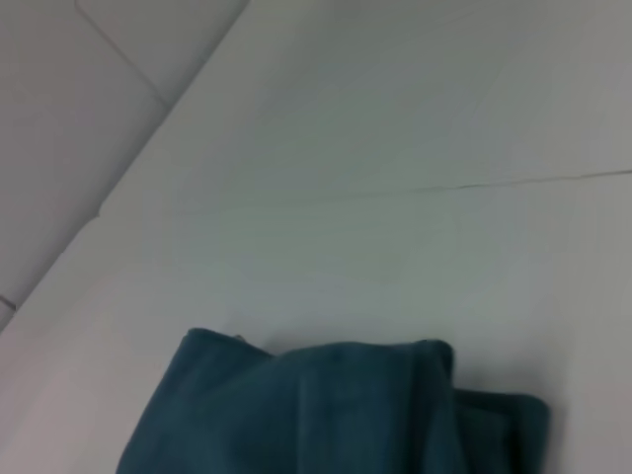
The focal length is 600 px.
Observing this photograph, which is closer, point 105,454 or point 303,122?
point 105,454

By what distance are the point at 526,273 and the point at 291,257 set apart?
20.8 cm

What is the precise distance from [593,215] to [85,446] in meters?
0.429

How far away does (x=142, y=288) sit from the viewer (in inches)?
24.60

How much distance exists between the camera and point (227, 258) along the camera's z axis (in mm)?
561

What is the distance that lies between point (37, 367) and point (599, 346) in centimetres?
57.5

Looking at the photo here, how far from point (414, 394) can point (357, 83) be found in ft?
1.407

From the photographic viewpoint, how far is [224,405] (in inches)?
12.70

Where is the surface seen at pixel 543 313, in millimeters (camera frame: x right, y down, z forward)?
(121, 41, 329)

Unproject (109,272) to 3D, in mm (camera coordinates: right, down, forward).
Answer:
(-247, 38, 701)

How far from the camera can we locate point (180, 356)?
38.9 centimetres

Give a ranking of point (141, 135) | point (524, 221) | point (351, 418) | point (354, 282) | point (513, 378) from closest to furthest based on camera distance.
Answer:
point (351, 418)
point (513, 378)
point (524, 221)
point (354, 282)
point (141, 135)

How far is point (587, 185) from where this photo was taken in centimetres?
37.0

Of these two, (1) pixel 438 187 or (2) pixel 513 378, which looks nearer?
(2) pixel 513 378

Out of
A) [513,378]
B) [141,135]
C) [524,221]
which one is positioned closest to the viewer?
[513,378]

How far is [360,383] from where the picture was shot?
28.1 cm

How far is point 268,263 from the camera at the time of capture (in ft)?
1.696

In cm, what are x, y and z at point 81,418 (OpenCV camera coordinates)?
(-21.3, 15.9, 53.6)

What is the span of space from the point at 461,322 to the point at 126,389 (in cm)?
31.1

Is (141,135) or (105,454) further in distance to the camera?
(141,135)

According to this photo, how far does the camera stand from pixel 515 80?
47.7 cm

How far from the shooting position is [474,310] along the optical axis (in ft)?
1.171

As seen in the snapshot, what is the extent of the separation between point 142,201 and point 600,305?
602 millimetres
